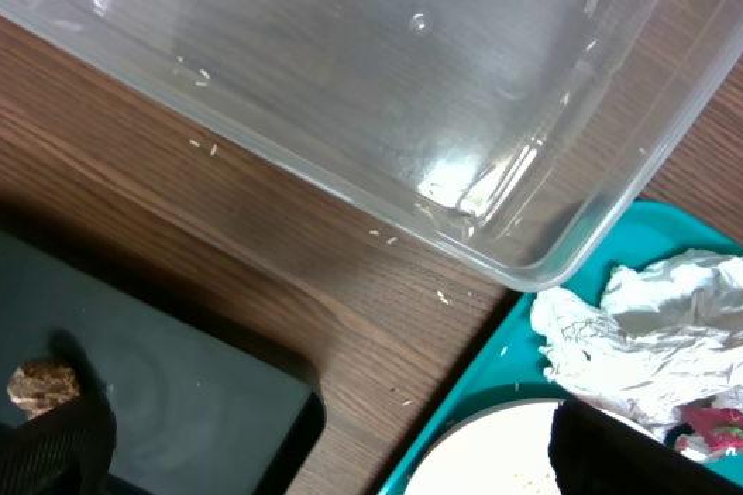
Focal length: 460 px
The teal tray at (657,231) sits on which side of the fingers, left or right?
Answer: right
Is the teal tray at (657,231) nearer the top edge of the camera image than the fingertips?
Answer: yes
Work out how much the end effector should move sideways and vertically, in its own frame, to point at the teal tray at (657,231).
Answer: 189 millimeters to the right, 32 millimeters down
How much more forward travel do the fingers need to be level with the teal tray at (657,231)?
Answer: 173 millimeters
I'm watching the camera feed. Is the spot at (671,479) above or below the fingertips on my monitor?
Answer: below
